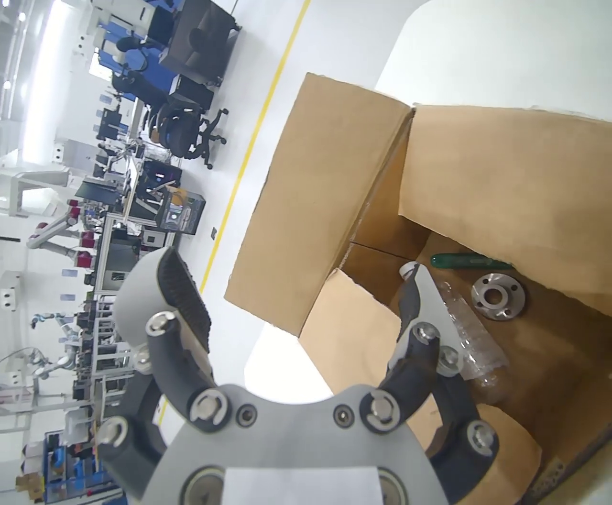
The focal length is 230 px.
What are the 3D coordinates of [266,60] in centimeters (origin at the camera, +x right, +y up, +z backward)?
(-29.8, 182.7, -206.0)

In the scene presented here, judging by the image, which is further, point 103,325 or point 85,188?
point 103,325

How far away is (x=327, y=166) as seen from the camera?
0.850 ft

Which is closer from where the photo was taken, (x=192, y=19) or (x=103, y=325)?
(x=192, y=19)

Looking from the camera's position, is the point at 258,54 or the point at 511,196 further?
the point at 258,54

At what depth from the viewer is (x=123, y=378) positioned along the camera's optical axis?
3.998 meters

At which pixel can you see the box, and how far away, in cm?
(477, 158), 20.0 cm

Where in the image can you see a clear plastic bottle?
(471, 333)

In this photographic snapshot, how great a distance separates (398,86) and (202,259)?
8.243 ft

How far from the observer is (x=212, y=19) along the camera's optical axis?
242.3 centimetres

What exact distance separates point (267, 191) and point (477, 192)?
216mm

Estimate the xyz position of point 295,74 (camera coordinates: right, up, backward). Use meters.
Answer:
(-0.024, 1.396, -1.713)

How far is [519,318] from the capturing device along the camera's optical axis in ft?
0.861

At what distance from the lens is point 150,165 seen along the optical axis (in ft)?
11.242

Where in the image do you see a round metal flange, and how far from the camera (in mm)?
(497, 296), 281 mm

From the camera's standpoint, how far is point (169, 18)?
2.399 metres

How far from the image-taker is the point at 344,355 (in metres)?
0.258

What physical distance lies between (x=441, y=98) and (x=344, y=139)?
25.4cm

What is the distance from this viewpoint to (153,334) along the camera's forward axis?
0.251 ft

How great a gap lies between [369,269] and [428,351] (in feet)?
0.810
